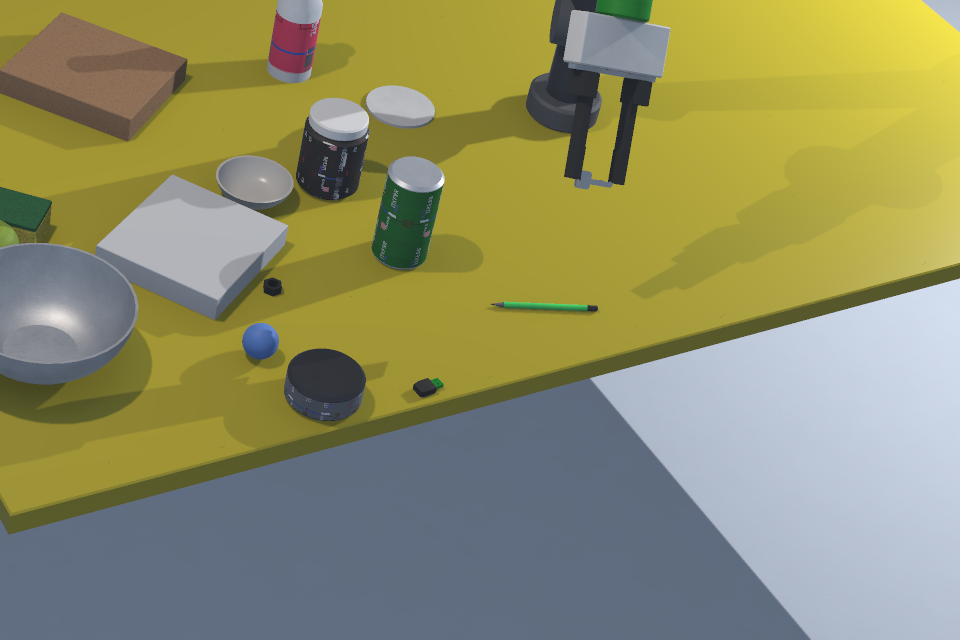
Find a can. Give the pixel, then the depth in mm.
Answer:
[407,212], 2361 mm

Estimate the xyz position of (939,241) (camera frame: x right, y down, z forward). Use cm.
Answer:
(60.0, -10.2, 269.1)

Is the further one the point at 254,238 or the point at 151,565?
the point at 151,565

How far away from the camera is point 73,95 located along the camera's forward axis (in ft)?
8.18

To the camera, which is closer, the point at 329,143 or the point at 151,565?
the point at 329,143

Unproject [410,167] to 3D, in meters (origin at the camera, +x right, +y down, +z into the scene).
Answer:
(-0.080, -0.175, 2.368)

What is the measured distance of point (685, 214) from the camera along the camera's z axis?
262.2 cm

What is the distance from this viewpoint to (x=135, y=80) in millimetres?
2544

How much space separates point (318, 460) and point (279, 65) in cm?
68.9

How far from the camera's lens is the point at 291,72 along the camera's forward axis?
8.717ft

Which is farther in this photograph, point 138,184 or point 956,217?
point 956,217

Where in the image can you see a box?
(93,76)

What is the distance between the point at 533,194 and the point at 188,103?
44.8 cm

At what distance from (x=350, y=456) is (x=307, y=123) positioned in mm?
784

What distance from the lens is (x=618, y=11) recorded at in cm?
230.5

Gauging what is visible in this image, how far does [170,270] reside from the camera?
7.501 ft

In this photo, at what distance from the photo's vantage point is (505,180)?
102.32 inches

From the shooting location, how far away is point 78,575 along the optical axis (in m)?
2.82

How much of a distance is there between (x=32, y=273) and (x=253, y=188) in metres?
0.35
